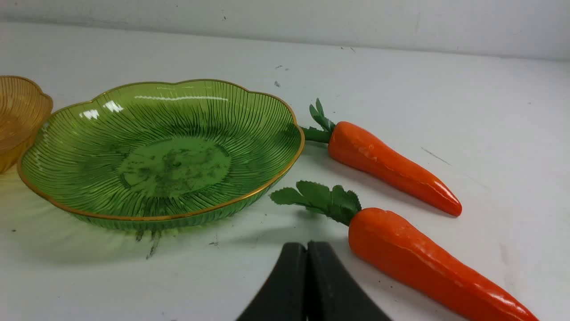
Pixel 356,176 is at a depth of 41.9 cm.
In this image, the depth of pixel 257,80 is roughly 60.7 cm.
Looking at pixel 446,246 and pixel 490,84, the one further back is pixel 490,84.
